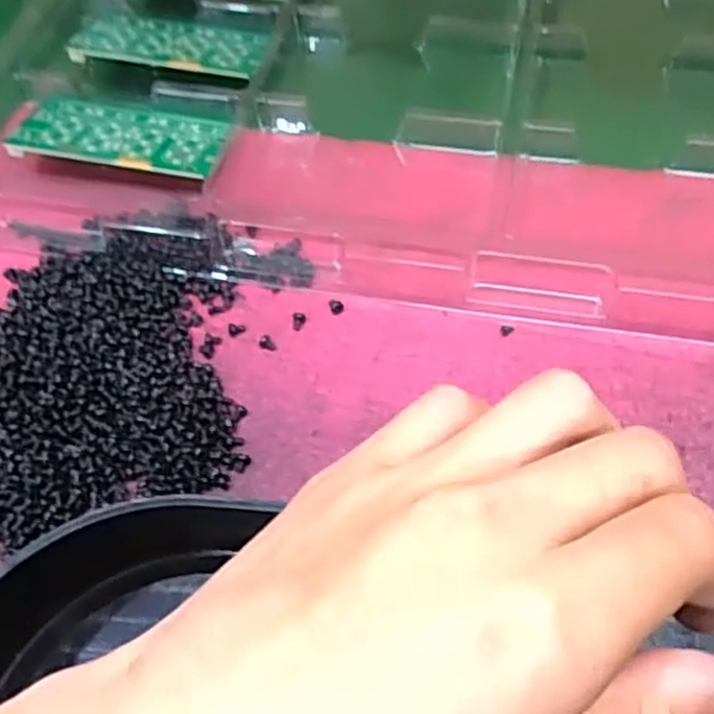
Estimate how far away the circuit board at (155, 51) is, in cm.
38.8
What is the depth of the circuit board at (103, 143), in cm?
34.8
